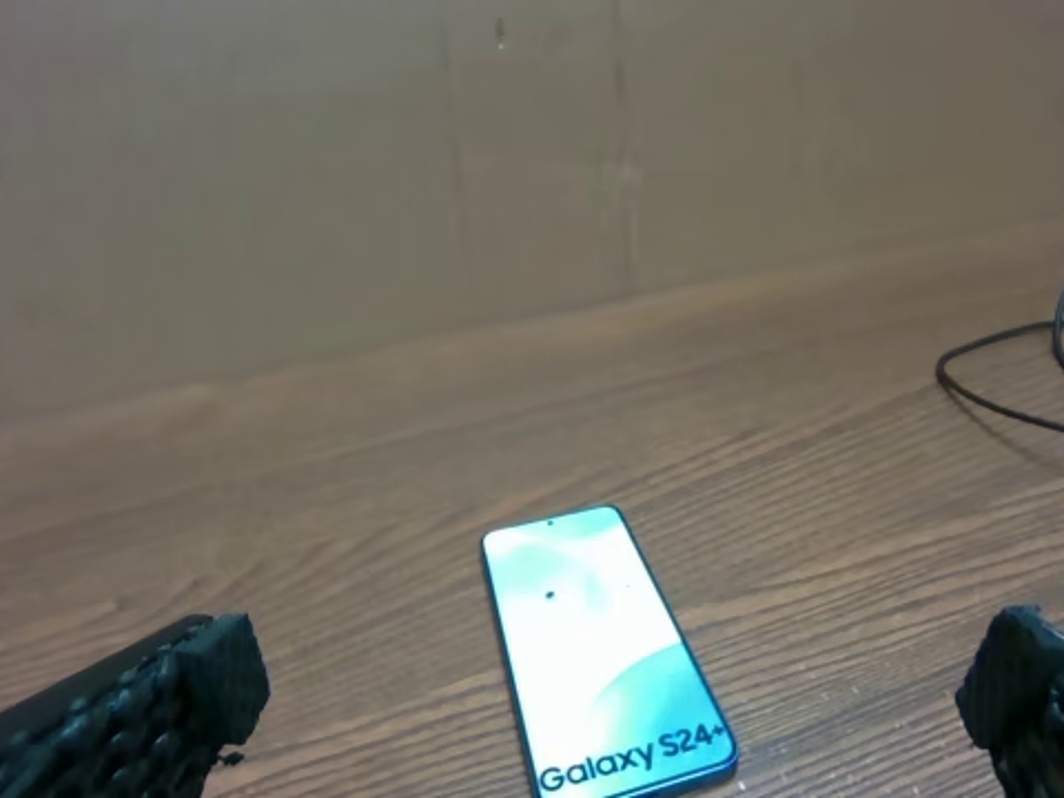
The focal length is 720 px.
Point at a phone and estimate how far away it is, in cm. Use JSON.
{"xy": [623, 732], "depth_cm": 26.8}
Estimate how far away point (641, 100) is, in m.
0.61
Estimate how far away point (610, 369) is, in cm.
54.6
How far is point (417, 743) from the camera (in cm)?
28.0
